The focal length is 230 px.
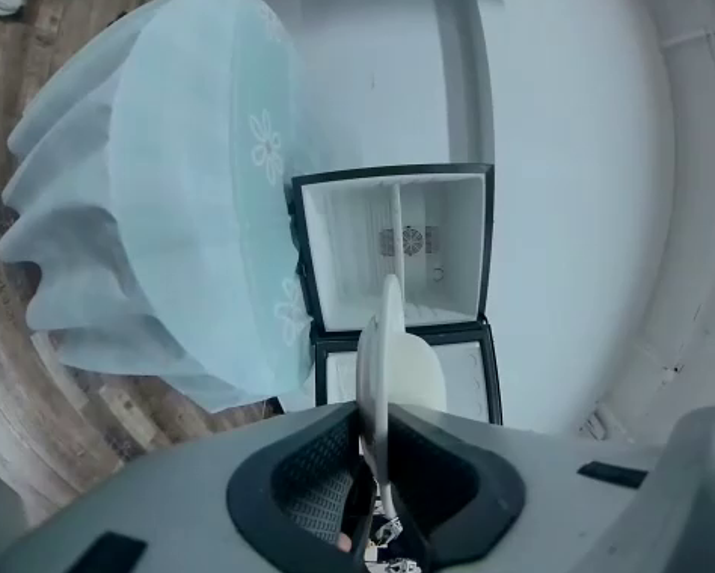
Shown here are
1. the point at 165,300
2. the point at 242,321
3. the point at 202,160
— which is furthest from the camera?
the point at 242,321

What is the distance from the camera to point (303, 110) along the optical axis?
1.991 feet

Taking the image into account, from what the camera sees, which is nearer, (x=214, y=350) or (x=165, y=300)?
(x=165, y=300)

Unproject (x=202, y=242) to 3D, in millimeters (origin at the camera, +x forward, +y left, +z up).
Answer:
(248, 187, 53)

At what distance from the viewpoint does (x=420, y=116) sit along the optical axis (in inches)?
33.55

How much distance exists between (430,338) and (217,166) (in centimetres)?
53.1

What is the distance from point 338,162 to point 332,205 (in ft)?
1.333

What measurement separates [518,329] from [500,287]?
1.055ft

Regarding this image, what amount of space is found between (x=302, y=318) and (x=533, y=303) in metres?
1.170

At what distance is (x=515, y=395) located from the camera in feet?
4.271

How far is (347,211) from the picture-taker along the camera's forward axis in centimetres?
67.9

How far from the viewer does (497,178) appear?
80.7 centimetres

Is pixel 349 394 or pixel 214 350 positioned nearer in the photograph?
pixel 214 350

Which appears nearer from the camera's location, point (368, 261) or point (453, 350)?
point (453, 350)

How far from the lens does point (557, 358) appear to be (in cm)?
116.0

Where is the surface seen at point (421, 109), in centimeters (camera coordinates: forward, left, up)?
(83.9, -27.2, 79.6)

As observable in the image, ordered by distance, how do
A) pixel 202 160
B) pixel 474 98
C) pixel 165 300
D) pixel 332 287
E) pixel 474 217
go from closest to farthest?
1. pixel 165 300
2. pixel 202 160
3. pixel 474 217
4. pixel 332 287
5. pixel 474 98

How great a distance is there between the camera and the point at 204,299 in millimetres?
246

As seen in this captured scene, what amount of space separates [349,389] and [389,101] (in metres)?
1.126

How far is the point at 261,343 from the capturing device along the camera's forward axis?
0.364 meters

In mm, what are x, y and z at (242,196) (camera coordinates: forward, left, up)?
(331, 184, 141)

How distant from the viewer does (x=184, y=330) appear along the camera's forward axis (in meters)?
0.211

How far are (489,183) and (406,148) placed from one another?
61.8 cm
